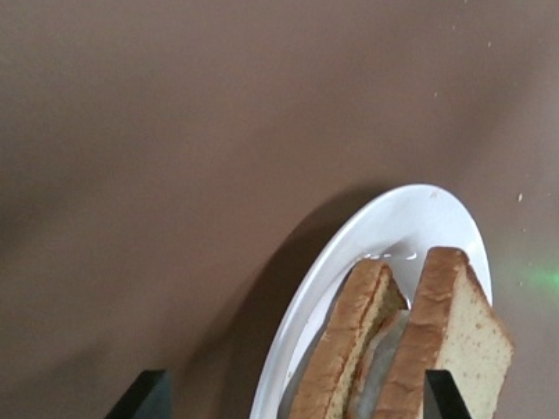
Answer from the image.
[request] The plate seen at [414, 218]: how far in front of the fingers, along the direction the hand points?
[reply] 13.0 cm
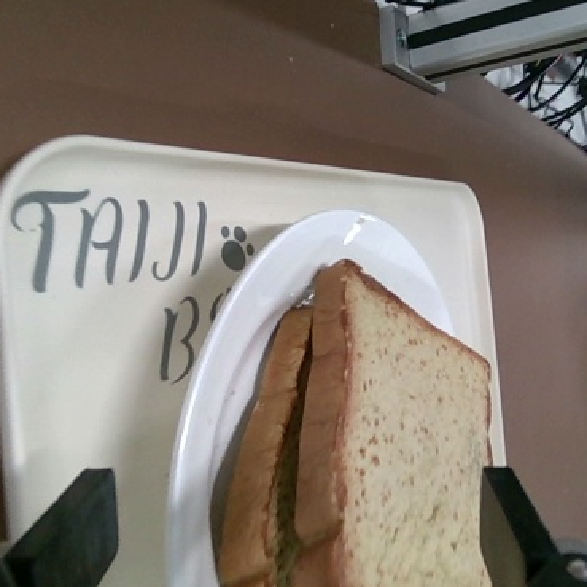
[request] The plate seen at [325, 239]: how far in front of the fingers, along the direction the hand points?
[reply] 10.8 cm
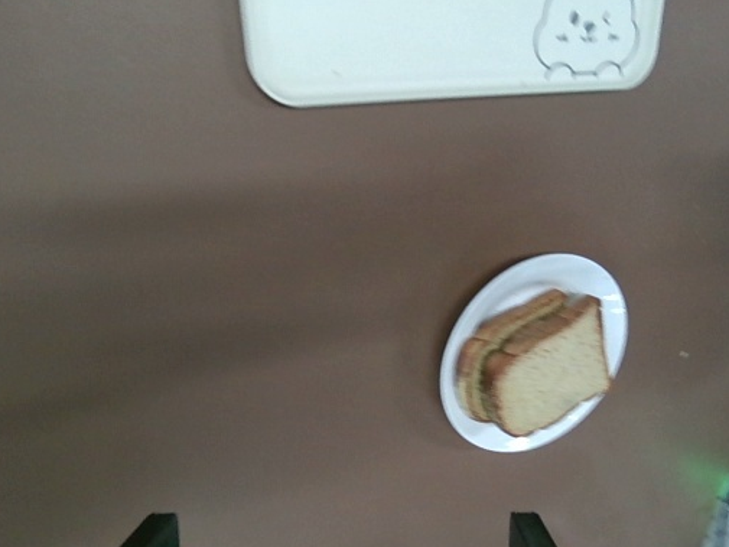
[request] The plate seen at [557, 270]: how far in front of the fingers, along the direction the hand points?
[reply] 39.9 cm
